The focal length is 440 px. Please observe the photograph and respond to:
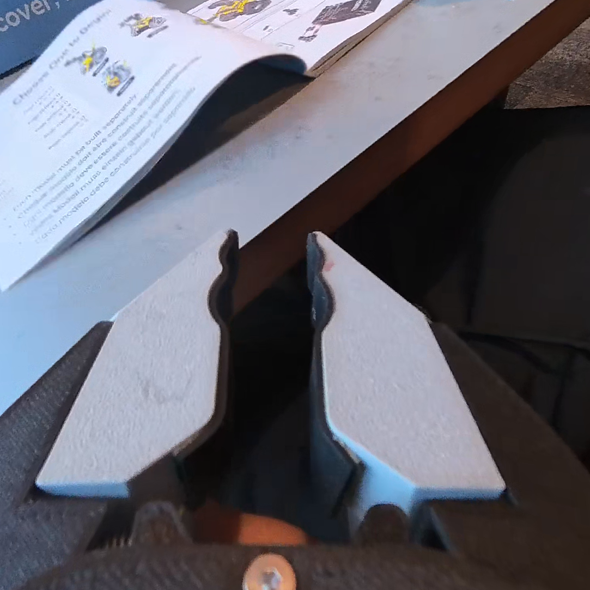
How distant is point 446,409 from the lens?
7.8cm

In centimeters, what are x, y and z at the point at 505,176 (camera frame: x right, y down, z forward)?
(14.0, -8.1, 29.9)

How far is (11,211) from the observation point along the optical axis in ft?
0.66

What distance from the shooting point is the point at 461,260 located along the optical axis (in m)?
0.28

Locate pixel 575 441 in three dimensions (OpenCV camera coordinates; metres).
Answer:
(0.119, 0.061, 0.196)

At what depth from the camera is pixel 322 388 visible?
8.0cm

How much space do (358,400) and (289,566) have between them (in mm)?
31

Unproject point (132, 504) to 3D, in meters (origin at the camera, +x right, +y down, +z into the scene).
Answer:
(-0.024, 0.030, 0.063)

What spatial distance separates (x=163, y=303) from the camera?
3.90 inches

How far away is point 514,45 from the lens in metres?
0.22

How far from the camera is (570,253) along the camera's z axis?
255mm

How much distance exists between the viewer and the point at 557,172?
0.29 m

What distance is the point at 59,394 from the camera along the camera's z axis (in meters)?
0.08
